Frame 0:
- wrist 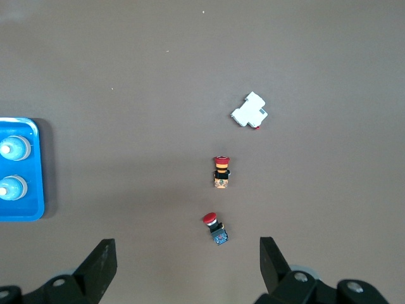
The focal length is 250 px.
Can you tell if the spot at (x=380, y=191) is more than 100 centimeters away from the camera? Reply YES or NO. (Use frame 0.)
NO

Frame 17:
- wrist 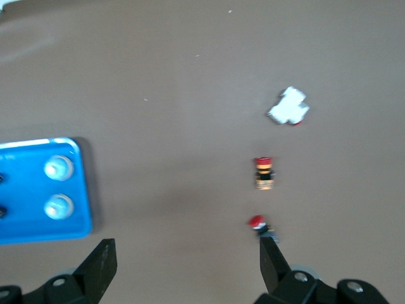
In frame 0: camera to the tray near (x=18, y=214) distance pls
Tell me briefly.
Its depth is about 63.0 centimeters.

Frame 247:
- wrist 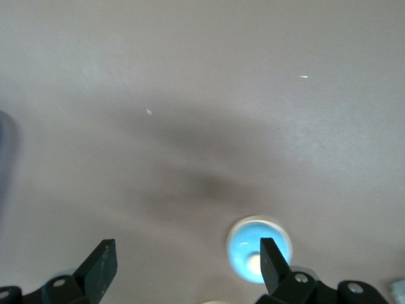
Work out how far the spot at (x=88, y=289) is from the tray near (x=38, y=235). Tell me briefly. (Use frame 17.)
It comes to 68.4 centimeters.

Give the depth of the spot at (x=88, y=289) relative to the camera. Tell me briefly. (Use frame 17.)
I'd say 11.3 centimeters.

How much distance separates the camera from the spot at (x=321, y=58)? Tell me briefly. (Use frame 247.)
Approximately 23.2 centimeters.

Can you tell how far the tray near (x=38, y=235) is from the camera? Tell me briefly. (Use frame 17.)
Roughly 65.2 centimeters from the viewpoint.

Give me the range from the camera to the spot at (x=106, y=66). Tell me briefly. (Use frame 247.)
Estimated at 28.1 centimeters.

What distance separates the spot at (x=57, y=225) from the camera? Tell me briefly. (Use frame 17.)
It's roughly 66.2 centimeters from the lens.

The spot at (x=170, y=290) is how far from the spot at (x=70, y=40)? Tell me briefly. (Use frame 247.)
It's about 31.9 centimeters.

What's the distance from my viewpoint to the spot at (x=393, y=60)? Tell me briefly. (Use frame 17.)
Around 56.3 centimeters.

